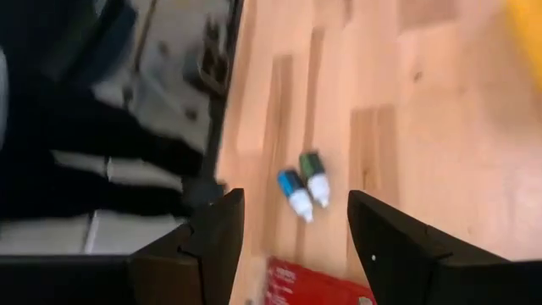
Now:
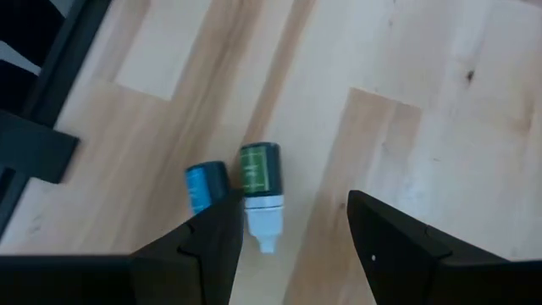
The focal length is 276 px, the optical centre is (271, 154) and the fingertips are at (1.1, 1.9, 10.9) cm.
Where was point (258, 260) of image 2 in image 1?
[322, 212]
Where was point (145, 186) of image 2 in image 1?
[261, 192]
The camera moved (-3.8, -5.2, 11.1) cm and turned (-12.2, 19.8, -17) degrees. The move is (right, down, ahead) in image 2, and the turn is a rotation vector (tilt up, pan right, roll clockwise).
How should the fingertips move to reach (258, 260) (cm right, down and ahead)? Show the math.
Same point in image 1: (322, 212)
Lens distortion: small
With the camera's turn undone = (322, 212) rotated by (12.2, -19.8, 17) degrees = (216, 151)
Shift in y = 151 - 260 = -109 px
Pixels from centre = 151 - 154 = -3 px
Depth = (focal length · move down - pixels from centre · move ahead) / shift = (276 · (-5.2) - (-3) · 11.1) / (-109) = (-1435.2 - (-33.3)) / (-109) = -1401.9 / (-109) = 12.9 cm
Right of the camera = (x - centre x) · depth / focal length = (258 - 271) · 12.9 / 276 = -0.6 cm
Down from the camera = (y - centre y) · depth / focal length = (260 - 154) · 12.9 / 276 = 5.0 cm
From the fingertips = (right, down, depth) - fingertips = (-0.6, 5.0, 12.9) - (1.1, 1.9, 10.9) = (-1.7, 3.1, 2.0) cm
Between the fingers? no
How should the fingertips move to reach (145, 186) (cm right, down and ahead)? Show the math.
Same point in image 1: (261, 192)
Lens distortion: small
With the camera's turn undone = (261, 192) rotated by (12.2, -19.8, 17) degrees = (159, 114)
Shift in y = 114 - 186 = -72 px
Pixels from centre = 114 - 154 = -40 px
Depth = (focal length · move down - pixels from centre · move ahead) / shift = (276 · (-5.2) - (-40) · 11.1) / (-72) = (-1435.2 - (-444)) / (-72) = -991.2 / (-72) = 13.8 cm
Right of the camera = (x - centre x) · depth / focal length = (145 - 271) · 13.8 / 276 = -6.3 cm
Down from the camera = (y - centre y) · depth / focal length = (186 - 154) · 13.8 / 276 = 1.6 cm
From the fingertips = (right, down, depth) - fingertips = (-6.3, 1.6, 13.8) - (1.1, 1.9, 10.9) = (-7.4, -0.3, 2.9) cm
Between the fingers? no
